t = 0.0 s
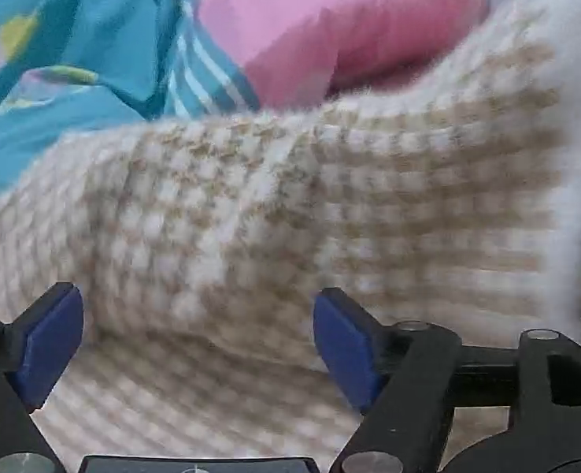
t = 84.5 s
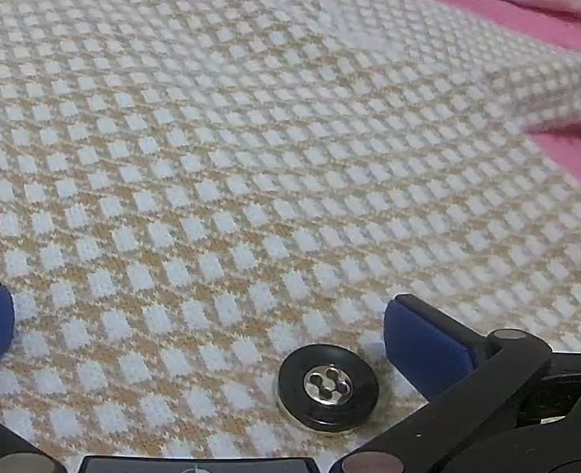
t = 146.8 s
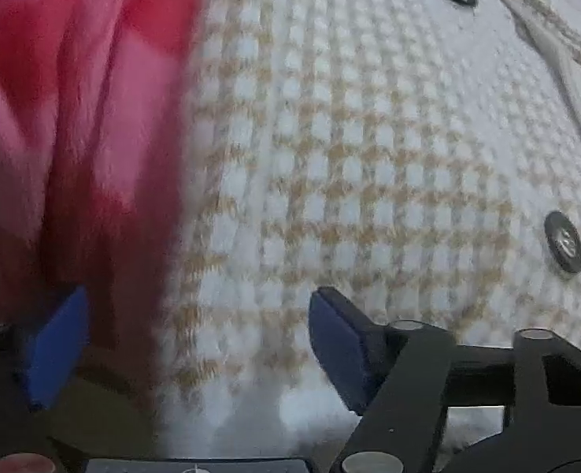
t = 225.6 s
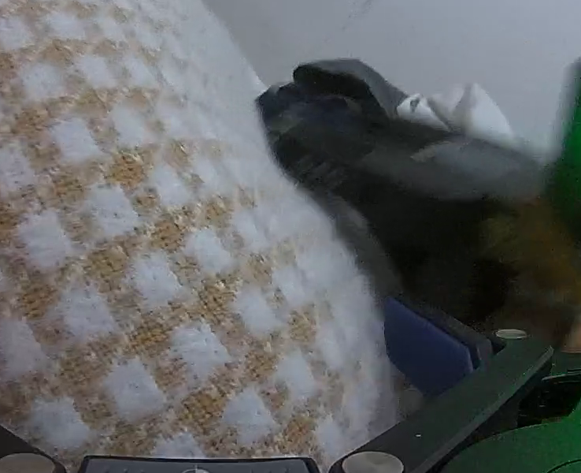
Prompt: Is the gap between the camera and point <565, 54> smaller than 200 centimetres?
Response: yes

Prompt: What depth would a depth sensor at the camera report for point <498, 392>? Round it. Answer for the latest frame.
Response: 9 centimetres

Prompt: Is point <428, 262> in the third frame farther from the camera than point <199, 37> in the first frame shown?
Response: no

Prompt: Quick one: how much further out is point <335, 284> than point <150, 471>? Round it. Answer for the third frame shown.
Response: 11 centimetres

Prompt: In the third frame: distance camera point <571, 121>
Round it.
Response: 30 centimetres

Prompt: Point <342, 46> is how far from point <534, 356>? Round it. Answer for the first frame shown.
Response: 55 centimetres

